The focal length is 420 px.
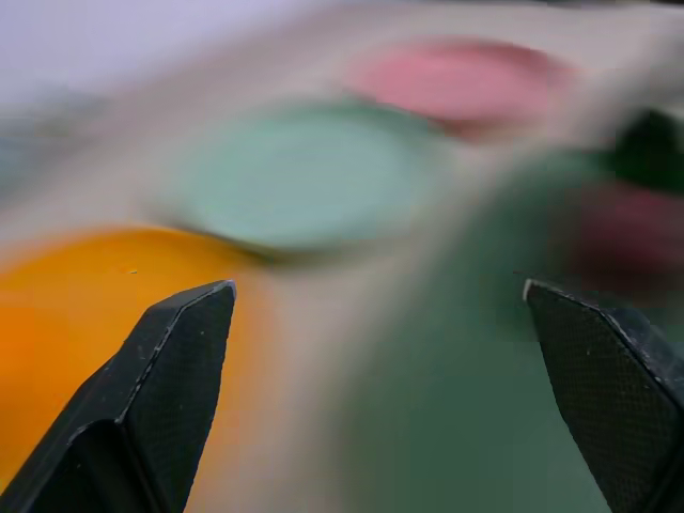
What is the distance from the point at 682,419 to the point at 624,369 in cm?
1.1

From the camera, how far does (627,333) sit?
68 millimetres

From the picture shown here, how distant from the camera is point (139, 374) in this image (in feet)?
0.20

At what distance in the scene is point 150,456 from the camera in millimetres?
60

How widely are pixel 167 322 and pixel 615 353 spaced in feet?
0.24

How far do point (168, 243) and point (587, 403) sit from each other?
0.23m

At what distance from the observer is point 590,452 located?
7.6 centimetres

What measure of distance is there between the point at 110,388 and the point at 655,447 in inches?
3.11

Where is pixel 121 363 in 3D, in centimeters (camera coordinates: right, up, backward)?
(-3.3, -1.6, -6.4)

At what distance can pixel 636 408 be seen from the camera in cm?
6.4

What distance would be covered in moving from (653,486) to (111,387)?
0.08m

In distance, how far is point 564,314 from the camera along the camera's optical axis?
0.08m

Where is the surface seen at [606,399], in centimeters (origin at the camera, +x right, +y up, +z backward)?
(4.5, -2.4, -7.1)

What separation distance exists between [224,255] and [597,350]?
207mm

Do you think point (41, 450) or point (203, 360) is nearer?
point (41, 450)

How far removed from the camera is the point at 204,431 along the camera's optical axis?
3.06 inches

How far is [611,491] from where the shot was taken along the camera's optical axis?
0.07 m

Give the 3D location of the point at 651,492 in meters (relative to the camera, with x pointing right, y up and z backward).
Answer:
(0.046, -0.035, -0.061)

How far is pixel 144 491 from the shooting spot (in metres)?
0.06
